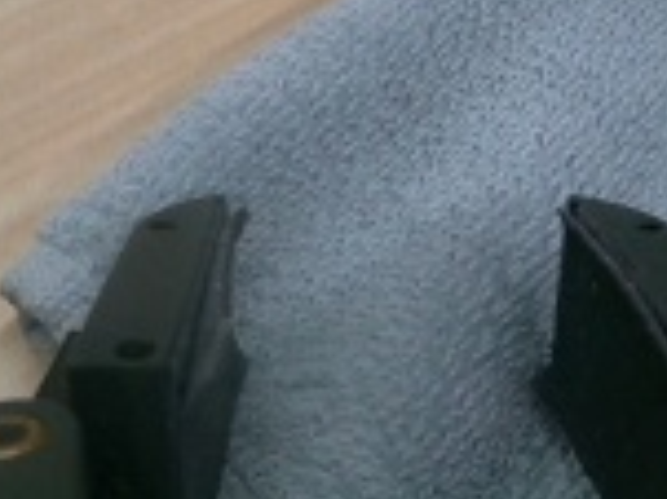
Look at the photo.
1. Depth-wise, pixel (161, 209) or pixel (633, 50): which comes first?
Between pixel (161, 209) and pixel (633, 50), the lens is nearest to pixel (161, 209).
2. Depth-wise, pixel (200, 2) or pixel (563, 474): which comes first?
Between pixel (200, 2) and pixel (563, 474), the lens is nearest to pixel (563, 474).
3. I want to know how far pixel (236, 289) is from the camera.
The z-distance from the camera to pixel (236, 289) is 10.1 cm.
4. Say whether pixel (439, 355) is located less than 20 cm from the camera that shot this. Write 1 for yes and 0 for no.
1
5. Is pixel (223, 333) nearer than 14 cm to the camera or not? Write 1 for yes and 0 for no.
1
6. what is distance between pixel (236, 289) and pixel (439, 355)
A string stretched from pixel (236, 289) to pixel (439, 355) would measure 2.2 cm.
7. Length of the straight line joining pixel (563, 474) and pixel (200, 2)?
In the real scene, pixel (563, 474) and pixel (200, 2) are separated by 8.6 cm, point to point.
